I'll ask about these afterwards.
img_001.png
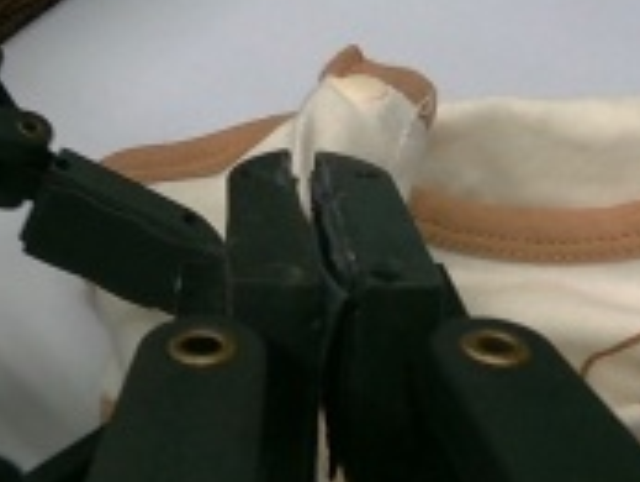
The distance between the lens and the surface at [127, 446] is 59mm.
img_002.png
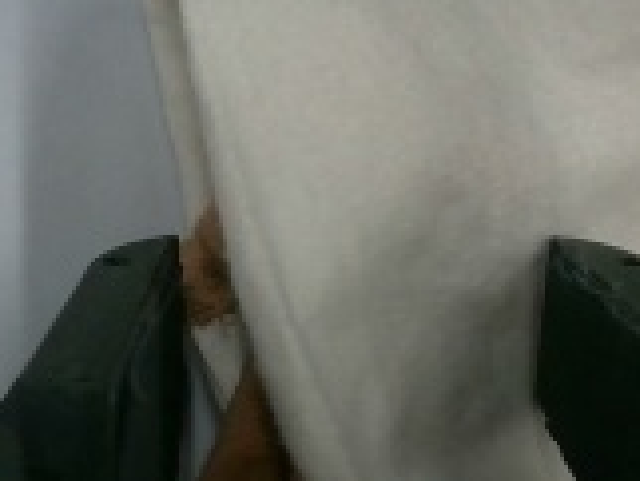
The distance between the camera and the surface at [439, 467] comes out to 94mm.
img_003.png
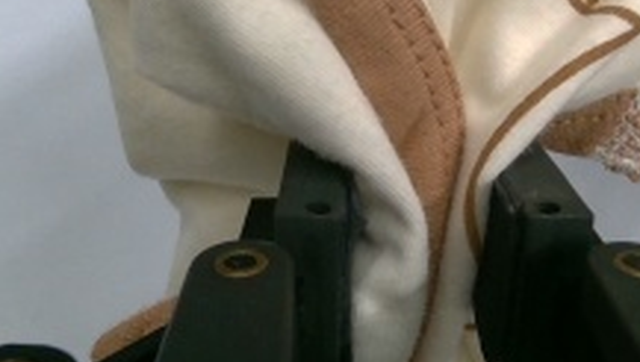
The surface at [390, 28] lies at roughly 80mm from the camera.
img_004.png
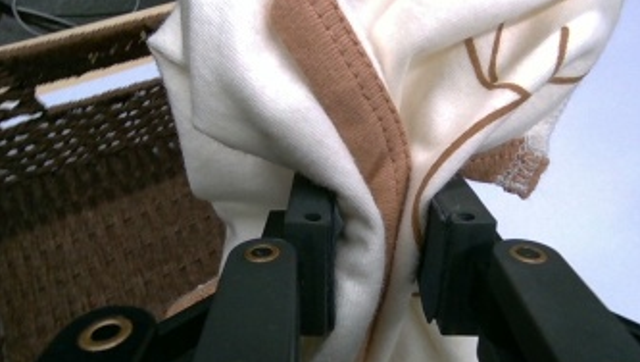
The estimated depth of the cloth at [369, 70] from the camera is 82mm.
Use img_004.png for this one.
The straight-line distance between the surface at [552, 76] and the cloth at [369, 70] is 42mm.
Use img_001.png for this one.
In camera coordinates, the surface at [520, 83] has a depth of 241mm.
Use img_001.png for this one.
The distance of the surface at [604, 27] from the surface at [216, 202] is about 139mm.
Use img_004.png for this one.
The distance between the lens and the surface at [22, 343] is 276mm.
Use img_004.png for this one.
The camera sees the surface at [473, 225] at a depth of 78mm.
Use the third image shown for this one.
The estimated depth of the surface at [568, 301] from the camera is 80mm.
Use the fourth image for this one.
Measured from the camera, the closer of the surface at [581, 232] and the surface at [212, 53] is the surface at [212, 53].
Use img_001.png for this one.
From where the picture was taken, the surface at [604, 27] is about 248mm away.
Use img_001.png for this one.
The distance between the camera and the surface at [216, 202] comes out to 184mm.
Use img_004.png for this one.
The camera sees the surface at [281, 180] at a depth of 102mm.
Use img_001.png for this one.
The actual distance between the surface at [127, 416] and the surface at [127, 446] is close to 4mm.
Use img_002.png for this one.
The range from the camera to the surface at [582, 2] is 121mm.
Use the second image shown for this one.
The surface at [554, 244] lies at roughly 100mm from the camera.
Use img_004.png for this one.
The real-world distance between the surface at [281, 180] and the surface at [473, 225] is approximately 46mm.
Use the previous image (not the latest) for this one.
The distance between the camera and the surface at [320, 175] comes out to 88mm.
